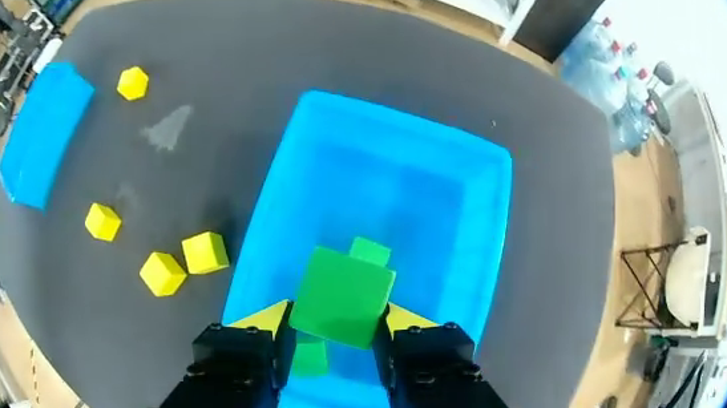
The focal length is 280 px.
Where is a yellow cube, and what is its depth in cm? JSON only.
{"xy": [206, 257], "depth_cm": 21.4}
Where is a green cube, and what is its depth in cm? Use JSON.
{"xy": [344, 290], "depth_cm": 9.8}
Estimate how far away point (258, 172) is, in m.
0.263
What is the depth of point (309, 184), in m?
0.251
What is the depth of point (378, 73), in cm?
28.6
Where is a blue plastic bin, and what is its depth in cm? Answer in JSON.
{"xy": [404, 181], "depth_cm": 25.0}
